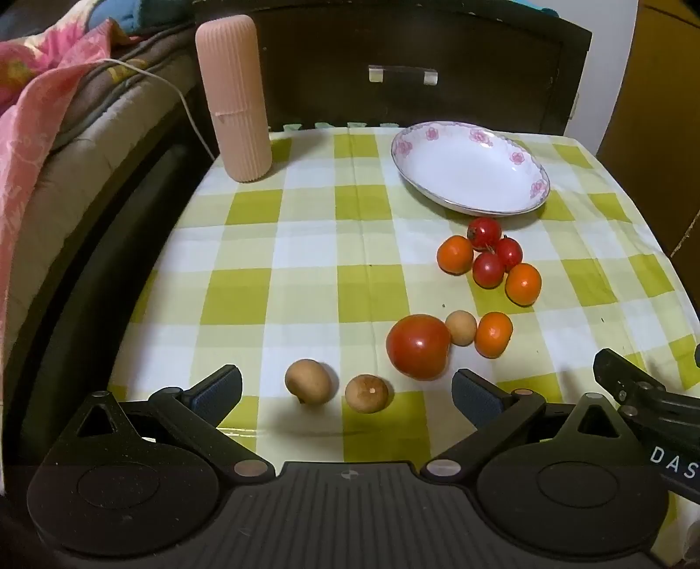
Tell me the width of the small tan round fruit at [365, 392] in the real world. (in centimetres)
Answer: Roughly 2.6 cm.
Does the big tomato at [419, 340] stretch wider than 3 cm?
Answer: Yes.
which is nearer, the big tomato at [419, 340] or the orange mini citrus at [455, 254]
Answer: The big tomato.
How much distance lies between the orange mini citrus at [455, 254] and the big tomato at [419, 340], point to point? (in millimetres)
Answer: Roughly 96 mm.
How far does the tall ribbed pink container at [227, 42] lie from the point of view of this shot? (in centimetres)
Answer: Roughly 20.8 cm.
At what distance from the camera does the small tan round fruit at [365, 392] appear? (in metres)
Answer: Roughly 0.189 m.
